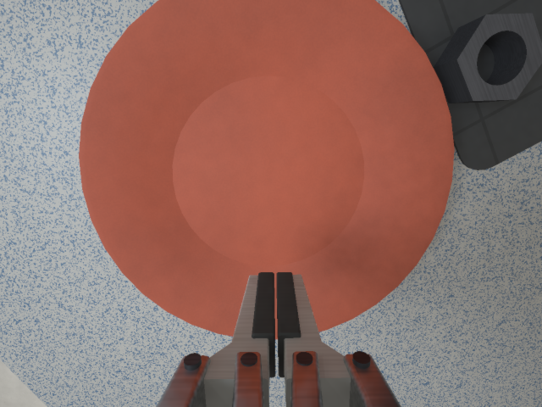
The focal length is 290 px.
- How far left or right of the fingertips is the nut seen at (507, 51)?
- Just about 121 mm right.
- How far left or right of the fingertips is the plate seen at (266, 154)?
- Just about 5 mm left.
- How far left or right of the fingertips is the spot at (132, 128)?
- Just about 76 mm left.
